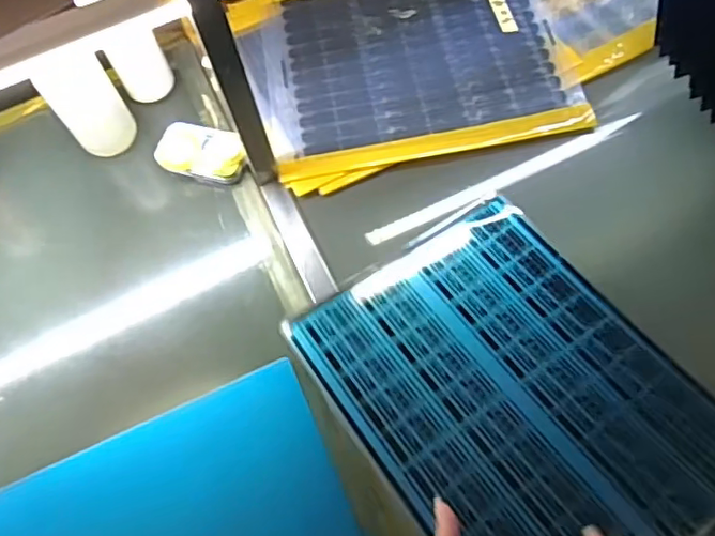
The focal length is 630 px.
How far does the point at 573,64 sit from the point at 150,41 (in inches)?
20.56

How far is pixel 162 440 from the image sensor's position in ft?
2.127

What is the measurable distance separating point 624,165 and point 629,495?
44.0cm

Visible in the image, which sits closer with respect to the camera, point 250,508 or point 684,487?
point 684,487

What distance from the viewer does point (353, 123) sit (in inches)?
30.21

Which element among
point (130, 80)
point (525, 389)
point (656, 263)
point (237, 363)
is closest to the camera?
point (525, 389)

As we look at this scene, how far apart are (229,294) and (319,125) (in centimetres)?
23.8

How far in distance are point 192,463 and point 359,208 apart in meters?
0.468

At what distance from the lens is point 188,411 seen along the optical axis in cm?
65.7

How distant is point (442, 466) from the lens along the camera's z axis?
1.860 ft

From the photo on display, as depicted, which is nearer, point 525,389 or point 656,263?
point 525,389

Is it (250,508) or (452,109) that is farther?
(452,109)

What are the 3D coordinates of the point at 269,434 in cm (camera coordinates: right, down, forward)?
(-8.8, 16.2, 64.4)

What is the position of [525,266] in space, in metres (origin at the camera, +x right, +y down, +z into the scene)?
(0.176, -0.003, 0.674)

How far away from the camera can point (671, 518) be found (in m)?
0.541

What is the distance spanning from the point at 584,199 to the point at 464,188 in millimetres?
198

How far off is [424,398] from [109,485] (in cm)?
31.6

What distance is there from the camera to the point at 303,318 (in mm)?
650

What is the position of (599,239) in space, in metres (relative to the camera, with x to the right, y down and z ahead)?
(0.339, -0.043, 0.891)

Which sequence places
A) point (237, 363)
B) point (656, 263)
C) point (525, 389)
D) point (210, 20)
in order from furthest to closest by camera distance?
point (656, 263) → point (237, 363) → point (525, 389) → point (210, 20)

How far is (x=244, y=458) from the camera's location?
644 mm

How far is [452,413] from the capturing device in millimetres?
594

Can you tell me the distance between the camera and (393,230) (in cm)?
98.6
